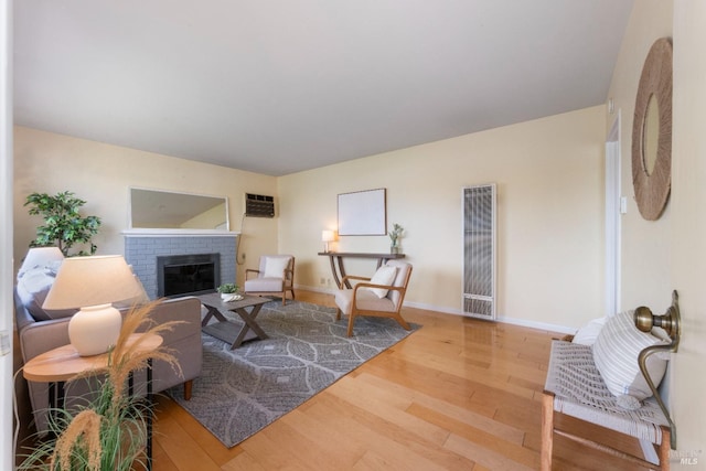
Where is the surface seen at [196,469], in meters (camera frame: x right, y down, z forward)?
(-0.74, 1.11, 1.27)

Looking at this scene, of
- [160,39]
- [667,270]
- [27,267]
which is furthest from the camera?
[27,267]

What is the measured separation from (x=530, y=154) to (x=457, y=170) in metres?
0.83

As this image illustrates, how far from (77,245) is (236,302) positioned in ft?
8.71

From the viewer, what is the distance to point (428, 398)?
1781mm

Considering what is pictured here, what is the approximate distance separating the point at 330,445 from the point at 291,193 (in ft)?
15.8

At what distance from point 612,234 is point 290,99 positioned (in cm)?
332

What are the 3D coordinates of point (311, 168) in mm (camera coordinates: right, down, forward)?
(-807, -1312, 5207)

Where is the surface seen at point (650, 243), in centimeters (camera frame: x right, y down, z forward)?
(144, 4, 129)

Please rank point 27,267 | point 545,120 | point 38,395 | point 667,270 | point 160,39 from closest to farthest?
point 667,270 → point 38,395 → point 160,39 → point 27,267 → point 545,120

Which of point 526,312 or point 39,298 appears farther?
point 526,312

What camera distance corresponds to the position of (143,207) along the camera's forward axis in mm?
4055

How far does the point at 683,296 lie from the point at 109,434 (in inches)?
56.4

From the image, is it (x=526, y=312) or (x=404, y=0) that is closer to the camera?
(x=404, y=0)

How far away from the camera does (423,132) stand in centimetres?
348

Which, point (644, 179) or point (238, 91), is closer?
point (644, 179)

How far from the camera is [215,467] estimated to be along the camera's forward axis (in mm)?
1280

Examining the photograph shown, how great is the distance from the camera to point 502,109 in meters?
2.84

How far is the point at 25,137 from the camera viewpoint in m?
3.18

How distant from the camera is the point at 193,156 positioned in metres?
4.34

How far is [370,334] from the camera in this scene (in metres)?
2.91

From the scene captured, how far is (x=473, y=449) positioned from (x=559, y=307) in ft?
7.63

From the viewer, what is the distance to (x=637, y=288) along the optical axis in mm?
1481
